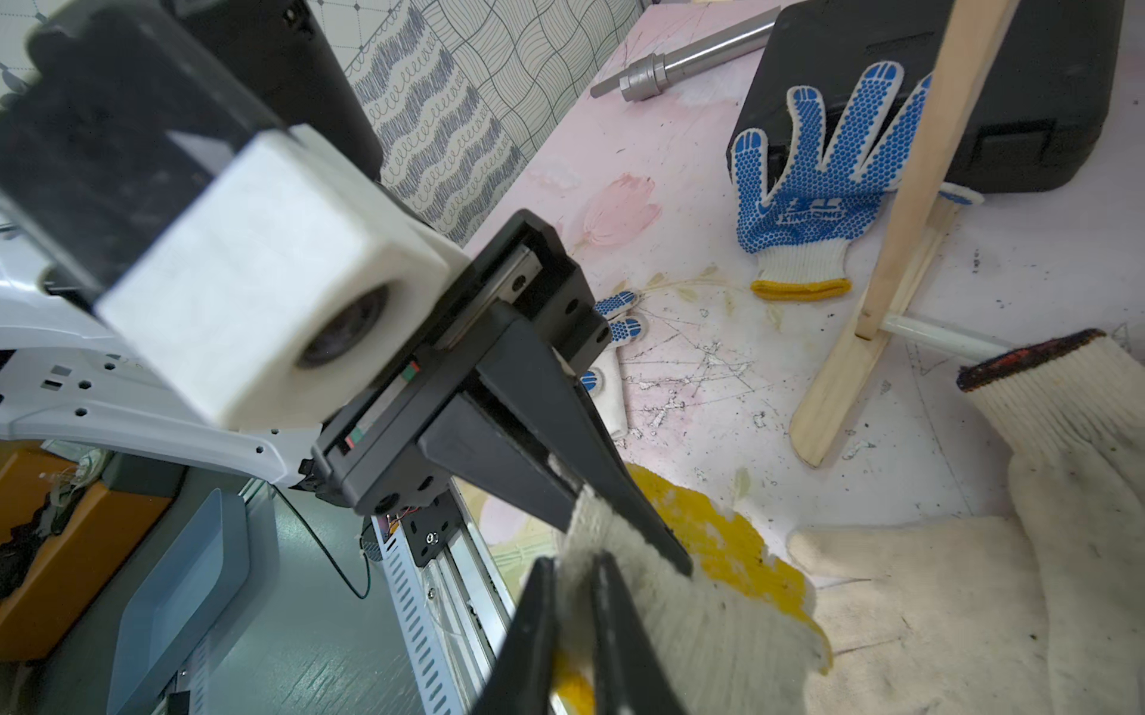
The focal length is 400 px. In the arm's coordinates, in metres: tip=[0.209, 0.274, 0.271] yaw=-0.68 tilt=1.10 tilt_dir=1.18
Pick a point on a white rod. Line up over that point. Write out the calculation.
White rod: at (944, 338)
Spot straight below the gripper: (569, 578)
Error right in the image ≈ 0.162 m
Error up in the image ≈ 0.143 m
Image right, in the arm's axes = (cos(yaw), sin(yaw)) = (cos(-0.68), sin(-0.68)) = (0.778, -0.629)
Image up, in the arm's axes = (-sin(yaw), cos(yaw)) = (0.629, 0.778)
Move = error right · image right + error up · image up = 0.162 · (0.778, -0.629) + 0.143 · (0.629, 0.778) = (0.216, 0.009) m
Target = tip + move = (0.209, 0.274) + (0.216, 0.009) = (0.425, 0.283) m
Distance to move = √(0.216² + 0.009²) = 0.216 m
Lined up before the move (within 0.02 m)? 0.216 ≥ 0.02, so no
